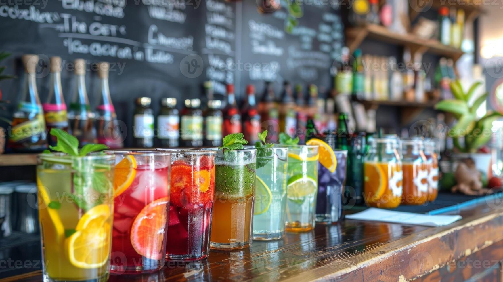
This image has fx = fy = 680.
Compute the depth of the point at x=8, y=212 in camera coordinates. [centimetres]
Roughly 157.5 cm.

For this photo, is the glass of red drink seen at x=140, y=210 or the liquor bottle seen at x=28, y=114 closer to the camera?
The glass of red drink is nearer the lens.

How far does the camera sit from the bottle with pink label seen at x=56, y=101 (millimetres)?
Estimated at 1841 mm.

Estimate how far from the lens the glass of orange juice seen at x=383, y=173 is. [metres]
Somewhere near 1.381 m.

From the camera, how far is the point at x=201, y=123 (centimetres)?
About 216.1 cm from the camera.

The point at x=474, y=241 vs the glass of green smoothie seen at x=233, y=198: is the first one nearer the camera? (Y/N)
N.

